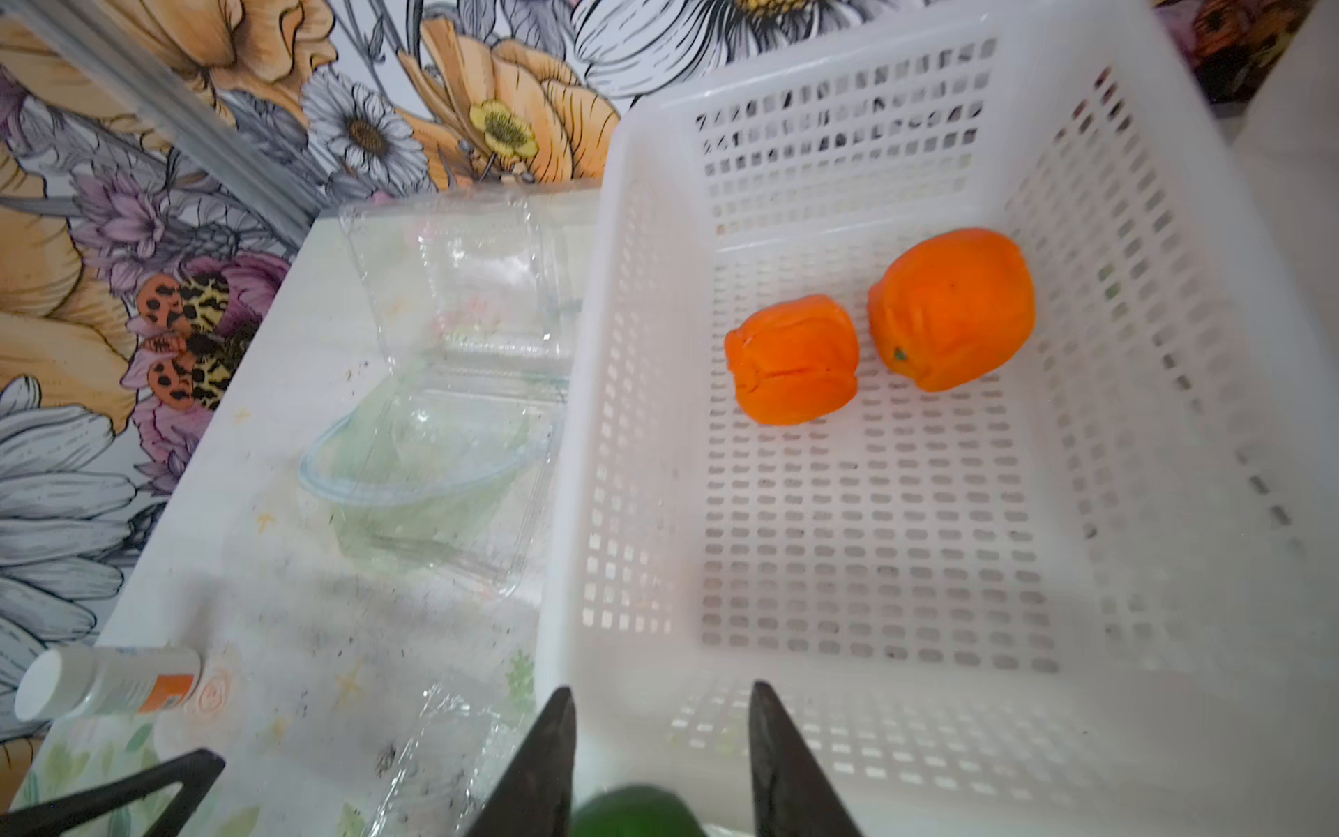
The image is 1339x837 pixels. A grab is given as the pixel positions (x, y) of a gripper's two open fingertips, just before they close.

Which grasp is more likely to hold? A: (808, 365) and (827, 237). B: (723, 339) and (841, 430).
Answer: B

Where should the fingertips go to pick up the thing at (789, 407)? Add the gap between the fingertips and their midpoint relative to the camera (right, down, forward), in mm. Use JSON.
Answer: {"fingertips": [[716, 383], [870, 340]], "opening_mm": 89, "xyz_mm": [78, -40, 274]}

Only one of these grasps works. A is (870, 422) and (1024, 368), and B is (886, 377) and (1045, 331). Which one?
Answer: B

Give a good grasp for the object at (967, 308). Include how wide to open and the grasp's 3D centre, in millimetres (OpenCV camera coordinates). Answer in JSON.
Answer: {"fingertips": [[866, 282], [1033, 355]], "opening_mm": 89, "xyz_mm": [154, -60, 253]}

